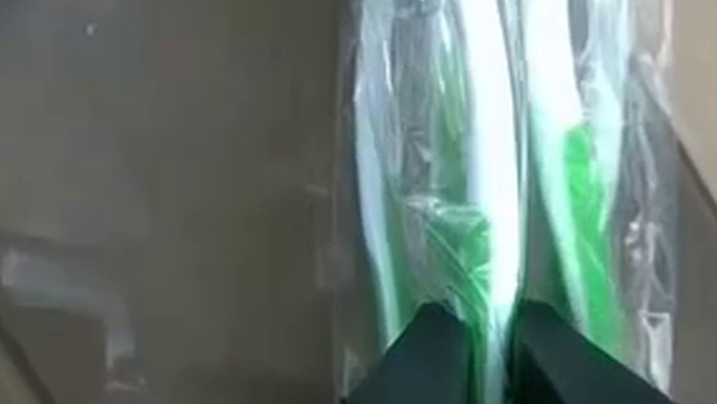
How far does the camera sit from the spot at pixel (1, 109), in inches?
about 5.3 in

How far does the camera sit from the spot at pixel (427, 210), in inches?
about 4.0 in

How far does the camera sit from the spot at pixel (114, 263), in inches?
about 5.4 in

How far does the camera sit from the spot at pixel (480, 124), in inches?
about 3.9 in

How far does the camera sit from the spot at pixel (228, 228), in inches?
about 5.5 in

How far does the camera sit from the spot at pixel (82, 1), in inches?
about 5.4 in

